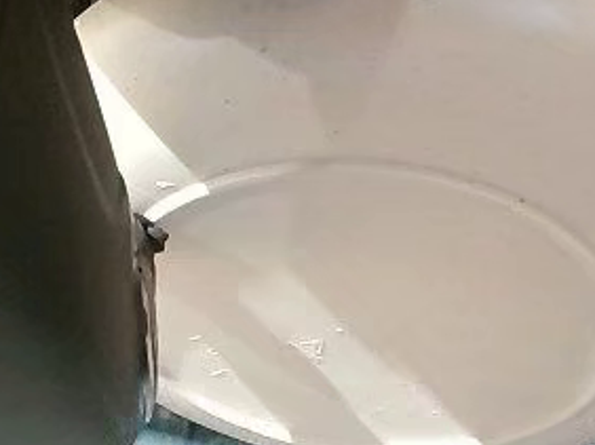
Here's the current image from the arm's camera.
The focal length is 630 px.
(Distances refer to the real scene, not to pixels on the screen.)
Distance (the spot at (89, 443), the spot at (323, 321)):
5.0 cm
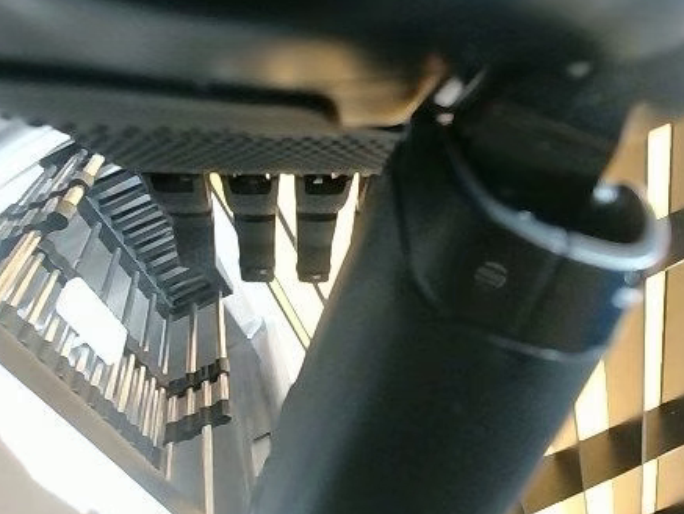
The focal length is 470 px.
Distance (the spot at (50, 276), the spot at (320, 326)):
37.7 cm
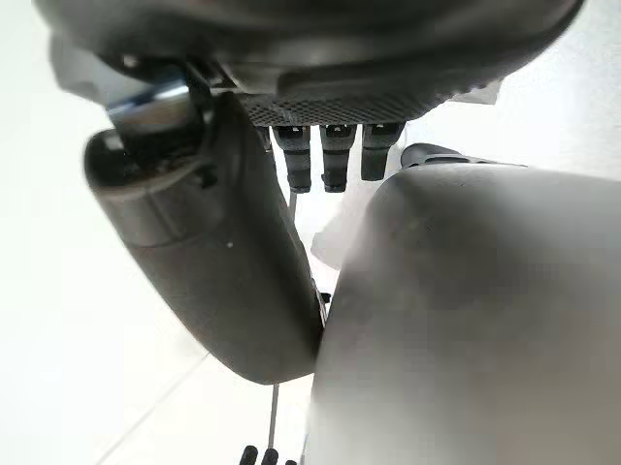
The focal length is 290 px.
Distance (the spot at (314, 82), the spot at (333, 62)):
0.5 cm
